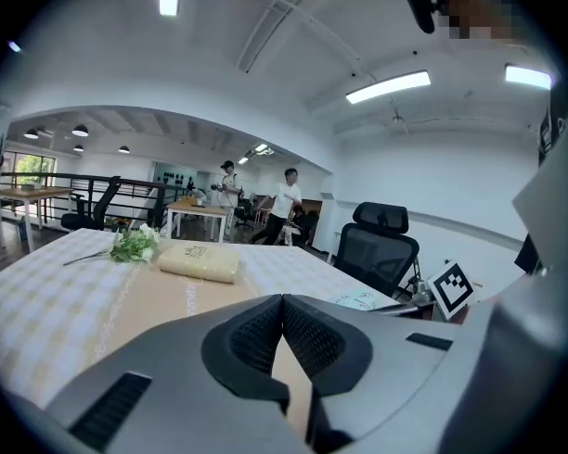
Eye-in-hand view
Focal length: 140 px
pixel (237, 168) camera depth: 4.98 metres
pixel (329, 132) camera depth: 3.23 metres
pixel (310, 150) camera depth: 3.01 metres
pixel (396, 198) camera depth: 2.35 metres
